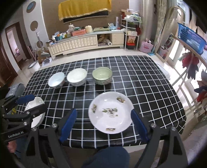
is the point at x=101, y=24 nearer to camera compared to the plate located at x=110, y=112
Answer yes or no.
No
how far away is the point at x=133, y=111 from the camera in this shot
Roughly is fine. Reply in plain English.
It's 99 mm away.
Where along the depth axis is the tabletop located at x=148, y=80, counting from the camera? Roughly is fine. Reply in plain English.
That's 419 mm.
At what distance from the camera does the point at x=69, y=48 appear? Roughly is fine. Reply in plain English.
The camera is 1480 mm from the point at x=69, y=48.
